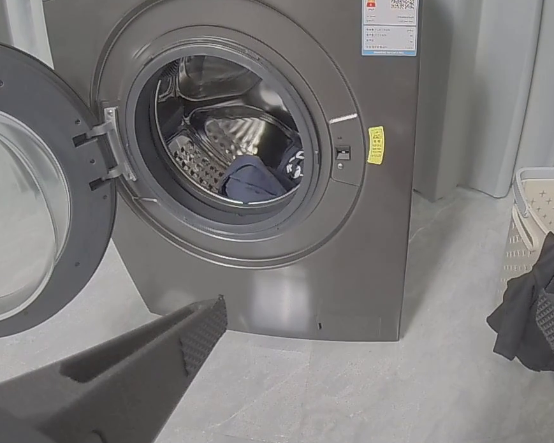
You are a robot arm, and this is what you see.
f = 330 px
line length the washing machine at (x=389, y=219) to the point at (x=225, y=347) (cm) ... 49.9
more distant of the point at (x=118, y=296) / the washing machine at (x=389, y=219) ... point at (x=118, y=296)
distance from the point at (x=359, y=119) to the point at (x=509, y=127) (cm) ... 75.8
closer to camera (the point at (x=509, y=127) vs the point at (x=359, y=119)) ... point at (x=359, y=119)
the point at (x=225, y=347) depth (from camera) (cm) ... 77.4
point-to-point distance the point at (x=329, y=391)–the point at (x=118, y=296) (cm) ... 61.1
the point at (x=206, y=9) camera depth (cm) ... 37.7
